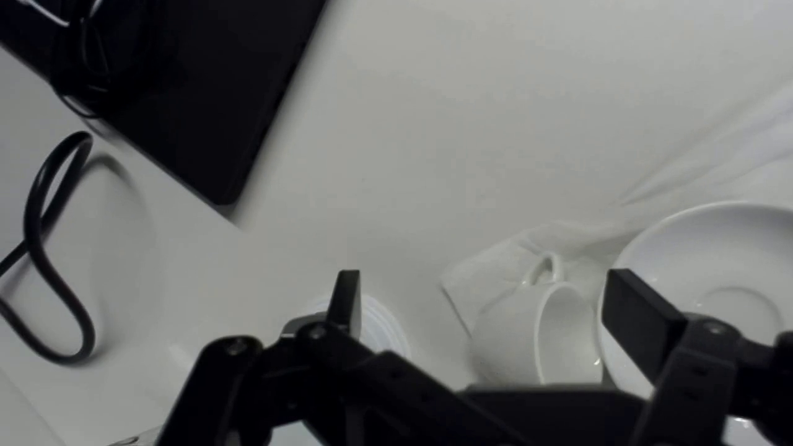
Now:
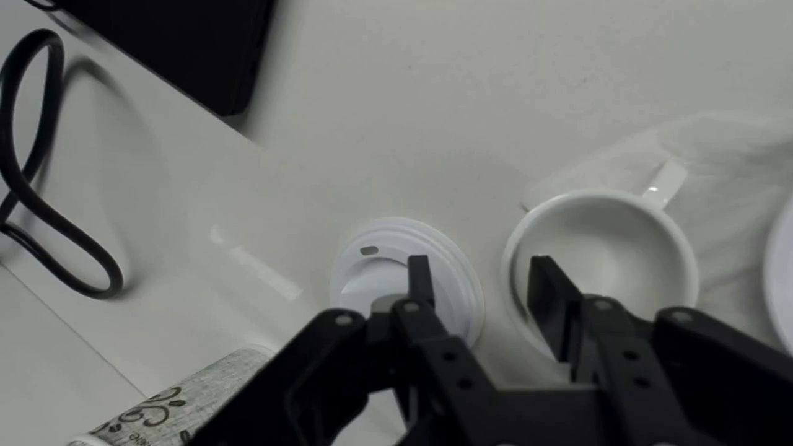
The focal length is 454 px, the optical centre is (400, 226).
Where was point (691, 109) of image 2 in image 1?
[546, 219]
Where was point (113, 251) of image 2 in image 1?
[92, 314]
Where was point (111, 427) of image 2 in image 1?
out of view
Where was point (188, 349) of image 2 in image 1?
[141, 417]
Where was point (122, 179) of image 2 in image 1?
[114, 254]
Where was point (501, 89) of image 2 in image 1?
[426, 198]
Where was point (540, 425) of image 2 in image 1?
on the gripper
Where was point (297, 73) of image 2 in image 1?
[280, 177]
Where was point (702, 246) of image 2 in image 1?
[562, 316]
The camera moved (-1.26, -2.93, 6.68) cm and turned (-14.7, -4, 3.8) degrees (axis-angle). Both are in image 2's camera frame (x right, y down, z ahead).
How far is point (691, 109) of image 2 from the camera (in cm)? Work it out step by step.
In image 1: (546, 219)
Lens distortion: small
Corrected for the turn = (546, 219) rotated by (14.7, 4, -3.8) degrees = (584, 86)
Shift in x = 584 - 691 = -107 px
Pixels from centre = 584 - 400 = 184 px
Depth = (focal length × move right - pixels from centre × move ahead) / shift = (454 × (-1.26) - 184 × 6.68) / (-107) = (-572.04 - 1229.12) / (-107) = -1801.16 / (-107) = 16.8 cm
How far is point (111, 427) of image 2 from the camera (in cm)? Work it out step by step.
In image 1: out of view, so can't triangulate
Estimated depth ≈ 23.3 cm
